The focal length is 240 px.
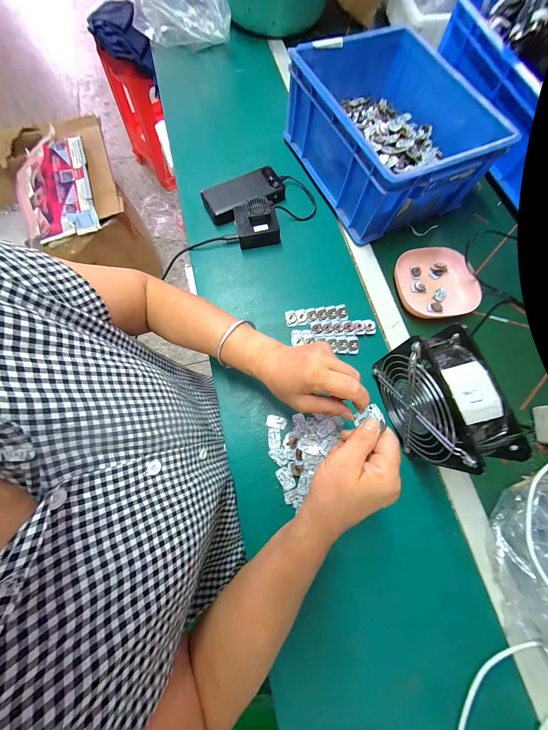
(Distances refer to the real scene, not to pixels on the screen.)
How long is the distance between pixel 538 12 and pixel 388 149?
1.088ft

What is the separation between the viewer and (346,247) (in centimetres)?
46.5

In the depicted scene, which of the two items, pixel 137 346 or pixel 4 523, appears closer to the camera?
pixel 4 523

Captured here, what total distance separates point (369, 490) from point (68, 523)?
22.8cm

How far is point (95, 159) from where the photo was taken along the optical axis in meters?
0.978

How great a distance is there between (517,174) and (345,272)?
0.422 metres

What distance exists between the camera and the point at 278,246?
1.532ft

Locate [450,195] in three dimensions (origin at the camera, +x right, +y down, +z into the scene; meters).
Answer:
(0.336, -0.323, 0.454)

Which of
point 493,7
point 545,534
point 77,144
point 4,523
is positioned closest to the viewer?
point 4,523

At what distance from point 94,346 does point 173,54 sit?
3.055ft

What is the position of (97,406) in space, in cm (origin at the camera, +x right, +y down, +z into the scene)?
(-14.5, 3.4, 19.6)

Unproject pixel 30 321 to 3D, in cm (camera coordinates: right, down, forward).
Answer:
(-17.8, -3.2, 17.5)

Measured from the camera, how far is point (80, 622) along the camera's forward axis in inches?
5.65

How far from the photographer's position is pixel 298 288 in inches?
17.36

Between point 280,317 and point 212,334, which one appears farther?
point 280,317

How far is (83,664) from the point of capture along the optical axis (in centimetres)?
13.9

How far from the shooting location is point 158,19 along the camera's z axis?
0.572m

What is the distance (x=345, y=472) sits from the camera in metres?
0.206

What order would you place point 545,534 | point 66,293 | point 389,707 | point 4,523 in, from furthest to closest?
point 545,534 → point 389,707 → point 66,293 → point 4,523

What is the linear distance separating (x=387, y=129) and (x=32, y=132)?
1391mm

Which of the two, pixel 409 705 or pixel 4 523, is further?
pixel 409 705

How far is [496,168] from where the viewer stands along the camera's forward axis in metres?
0.481

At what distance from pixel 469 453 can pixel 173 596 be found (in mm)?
290
